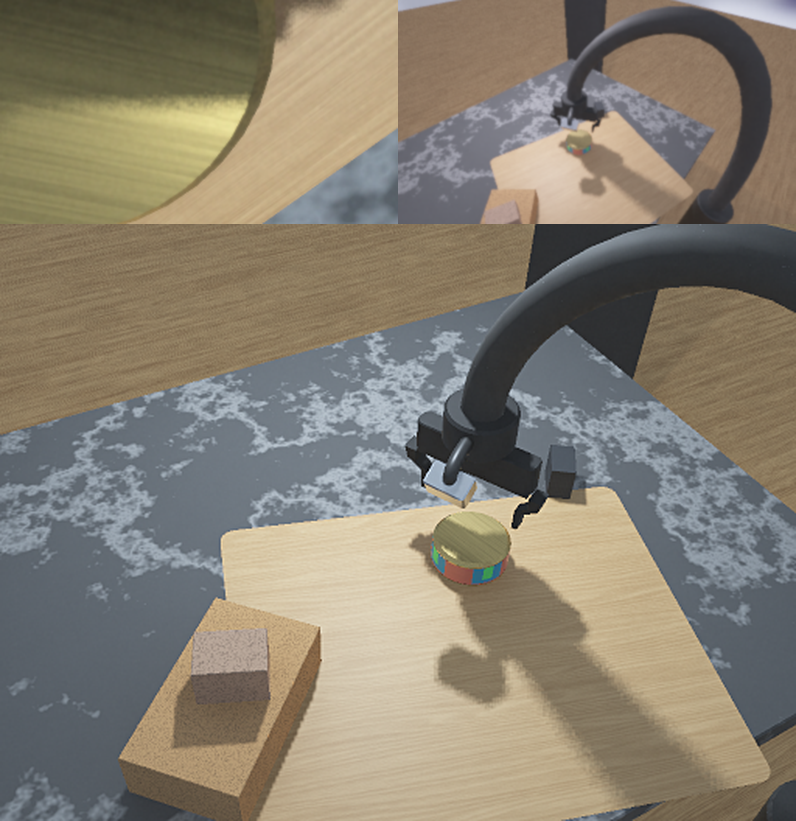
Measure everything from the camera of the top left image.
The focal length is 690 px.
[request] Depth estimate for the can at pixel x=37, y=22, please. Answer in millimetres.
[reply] 114
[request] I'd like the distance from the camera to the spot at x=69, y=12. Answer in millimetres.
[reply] 114
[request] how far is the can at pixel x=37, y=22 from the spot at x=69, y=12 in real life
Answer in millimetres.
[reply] 6
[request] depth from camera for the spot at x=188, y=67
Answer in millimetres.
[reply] 124
